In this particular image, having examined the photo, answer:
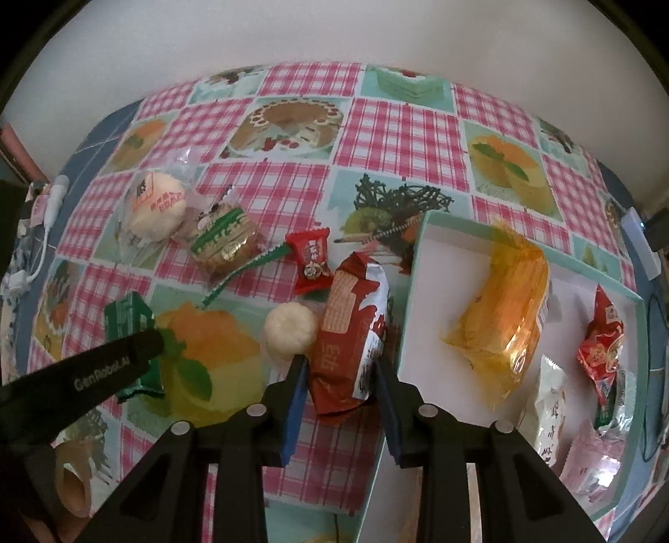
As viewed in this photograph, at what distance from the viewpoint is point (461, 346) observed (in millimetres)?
113

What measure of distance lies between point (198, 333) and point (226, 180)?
13.3 cm

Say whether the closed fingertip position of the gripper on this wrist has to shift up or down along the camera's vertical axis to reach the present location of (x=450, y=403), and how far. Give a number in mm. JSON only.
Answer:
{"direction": "down", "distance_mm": 30}

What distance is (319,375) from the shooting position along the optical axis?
10.7cm

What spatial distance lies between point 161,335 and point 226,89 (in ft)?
1.058

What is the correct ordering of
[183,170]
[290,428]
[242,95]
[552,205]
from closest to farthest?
[290,428] < [183,170] < [552,205] < [242,95]

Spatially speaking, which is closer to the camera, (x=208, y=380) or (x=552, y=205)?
(x=208, y=380)

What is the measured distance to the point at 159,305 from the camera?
15.9 centimetres

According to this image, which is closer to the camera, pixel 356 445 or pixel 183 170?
pixel 356 445

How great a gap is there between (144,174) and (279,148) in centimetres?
12.2

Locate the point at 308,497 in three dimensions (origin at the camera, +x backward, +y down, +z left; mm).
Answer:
(-119, 123, 18)

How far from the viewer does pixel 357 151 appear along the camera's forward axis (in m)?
0.202

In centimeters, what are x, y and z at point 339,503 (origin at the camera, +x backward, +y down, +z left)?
(-11.7, 12.6, -0.1)

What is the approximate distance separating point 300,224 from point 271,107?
0.577 ft

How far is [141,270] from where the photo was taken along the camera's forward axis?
0.168 m

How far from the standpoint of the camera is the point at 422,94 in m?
0.226

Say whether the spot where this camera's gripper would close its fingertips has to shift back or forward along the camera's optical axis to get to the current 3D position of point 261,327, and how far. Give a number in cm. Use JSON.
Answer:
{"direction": "forward", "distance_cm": 2.5}

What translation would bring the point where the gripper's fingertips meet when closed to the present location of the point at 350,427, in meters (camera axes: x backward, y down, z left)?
(-0.005, 0.041, -0.005)

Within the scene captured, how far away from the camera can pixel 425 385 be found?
139 millimetres

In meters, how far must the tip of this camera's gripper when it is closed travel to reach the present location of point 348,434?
0.045

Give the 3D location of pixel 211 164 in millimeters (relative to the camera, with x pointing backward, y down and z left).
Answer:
(-204, -126, 123)

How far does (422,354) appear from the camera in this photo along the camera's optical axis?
0.474ft

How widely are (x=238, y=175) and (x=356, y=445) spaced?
226 millimetres

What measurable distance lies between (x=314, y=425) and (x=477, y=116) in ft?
1.148

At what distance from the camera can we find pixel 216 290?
148mm

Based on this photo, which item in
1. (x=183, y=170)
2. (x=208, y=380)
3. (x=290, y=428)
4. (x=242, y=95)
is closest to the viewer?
(x=290, y=428)

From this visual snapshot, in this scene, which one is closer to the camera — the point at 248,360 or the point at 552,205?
the point at 248,360
